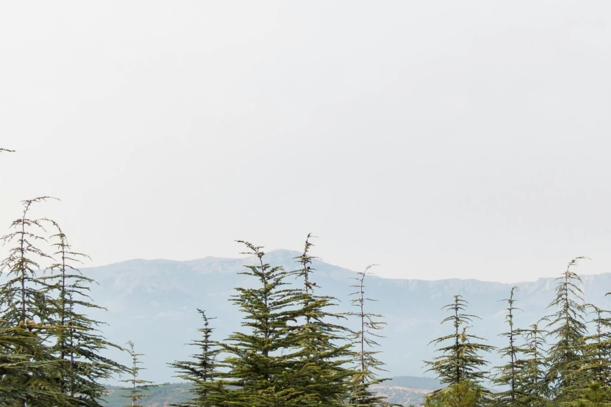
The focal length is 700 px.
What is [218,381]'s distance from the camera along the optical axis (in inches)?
770

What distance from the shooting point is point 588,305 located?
27583 millimetres

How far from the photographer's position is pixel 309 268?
29.3m

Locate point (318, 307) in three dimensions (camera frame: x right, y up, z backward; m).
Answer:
(0.45, -3.04, -20.05)

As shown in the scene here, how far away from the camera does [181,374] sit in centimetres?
2280

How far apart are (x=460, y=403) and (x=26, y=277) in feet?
52.2

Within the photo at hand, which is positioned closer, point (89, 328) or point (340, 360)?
point (340, 360)

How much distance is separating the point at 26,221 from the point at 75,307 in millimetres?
4185

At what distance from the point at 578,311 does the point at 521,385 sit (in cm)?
416

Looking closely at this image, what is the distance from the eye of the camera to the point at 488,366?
29048 millimetres

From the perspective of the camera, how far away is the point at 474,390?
20181 millimetres

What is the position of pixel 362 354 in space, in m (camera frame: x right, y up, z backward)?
(2.58, -6.71, -30.27)

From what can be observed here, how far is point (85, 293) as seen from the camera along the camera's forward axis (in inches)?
957

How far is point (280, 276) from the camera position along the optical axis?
19163 mm

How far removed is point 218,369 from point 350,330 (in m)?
5.39

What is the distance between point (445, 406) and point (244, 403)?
4.94 m

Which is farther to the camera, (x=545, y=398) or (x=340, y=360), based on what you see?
(x=545, y=398)

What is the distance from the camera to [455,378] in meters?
27.6

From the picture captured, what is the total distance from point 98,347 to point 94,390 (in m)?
1.40

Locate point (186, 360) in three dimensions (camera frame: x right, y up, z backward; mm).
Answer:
(-4092, -5717, -25736)
